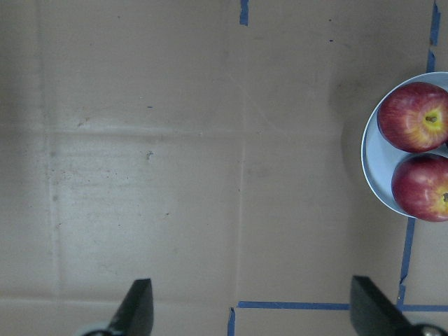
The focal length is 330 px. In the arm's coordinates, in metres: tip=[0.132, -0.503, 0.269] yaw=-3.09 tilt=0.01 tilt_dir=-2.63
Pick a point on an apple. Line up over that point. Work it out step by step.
Apple: at (413, 115)
Where the gripper would land: (234, 193)
Gap right in the picture: about 0.189 m
Gap up in the picture: about 0.092 m
Picture right, in the arm's axes = (cos(yaw), sin(yaw)) = (cos(-3.09), sin(-3.09)) = (-0.999, -0.052)
Picture up, in the arm's axes = (-sin(yaw), cos(yaw)) = (0.052, -0.999)
Move = gap right * picture right + gap up * picture up = 0.189 * (-0.999, -0.052) + 0.092 * (0.052, -0.999) = (-0.184, -0.102) m
Goal = tip + move = (0.132, -0.503) + (-0.184, -0.102) = (-0.052, -0.605) m
Distance to move = sqrt((-0.184)^2 + (-0.102)^2) = 0.210 m
Lined up before the move (within 0.02 m)? 0.210 >= 0.02, so no
